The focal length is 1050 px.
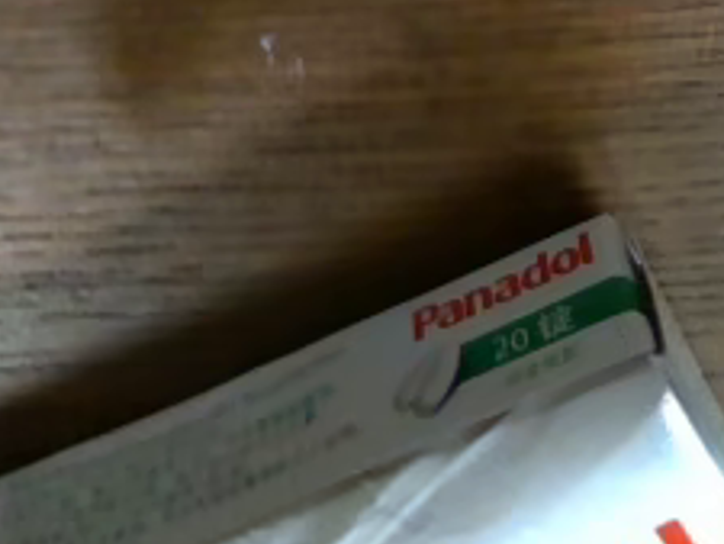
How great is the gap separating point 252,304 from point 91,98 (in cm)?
3.2

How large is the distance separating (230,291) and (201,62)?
3.1 cm

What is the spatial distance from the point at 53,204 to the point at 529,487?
0.206 ft

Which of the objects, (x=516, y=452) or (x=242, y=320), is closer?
(x=516, y=452)

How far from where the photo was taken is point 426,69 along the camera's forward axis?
110 millimetres

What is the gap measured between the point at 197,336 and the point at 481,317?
1.51 inches

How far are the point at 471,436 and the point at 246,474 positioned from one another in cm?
2.9

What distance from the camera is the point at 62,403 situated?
0.142m

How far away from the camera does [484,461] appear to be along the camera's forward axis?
0.107 m

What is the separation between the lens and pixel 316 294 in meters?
0.129

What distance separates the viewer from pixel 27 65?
113mm

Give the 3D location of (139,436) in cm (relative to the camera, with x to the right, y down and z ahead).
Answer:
(-2.8, 2.0, 13.6)

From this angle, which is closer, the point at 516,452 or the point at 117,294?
the point at 516,452

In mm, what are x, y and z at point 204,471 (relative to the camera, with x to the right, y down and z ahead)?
(-18, 23, 125)

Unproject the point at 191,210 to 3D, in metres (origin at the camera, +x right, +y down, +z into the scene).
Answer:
(-0.020, -0.007, 0.123)

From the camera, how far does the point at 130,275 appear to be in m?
0.129

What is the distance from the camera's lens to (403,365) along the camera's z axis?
118 mm

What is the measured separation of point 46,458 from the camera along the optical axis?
0.148 metres

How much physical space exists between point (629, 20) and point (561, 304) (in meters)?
0.030

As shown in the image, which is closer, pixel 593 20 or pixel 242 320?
pixel 593 20

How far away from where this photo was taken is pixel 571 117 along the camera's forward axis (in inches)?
4.44
